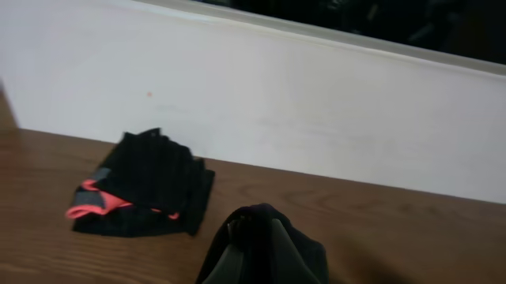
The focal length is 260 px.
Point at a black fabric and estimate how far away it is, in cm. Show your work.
Location: (156, 177)
Opposite edges: (107, 175), (202, 217)
Span in pixels = √((202 - 107)² + (217 - 175)²) = 104 px
Actual span ≈ 19.9 cm
Distance = focal length × actual span / span in pixels = 260 × 19.9 / 104 = 49.8 cm
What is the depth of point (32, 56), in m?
0.569
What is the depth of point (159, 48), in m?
0.551
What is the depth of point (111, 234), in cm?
48.0
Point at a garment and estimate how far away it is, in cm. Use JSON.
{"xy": [290, 259], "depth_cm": 6.4}
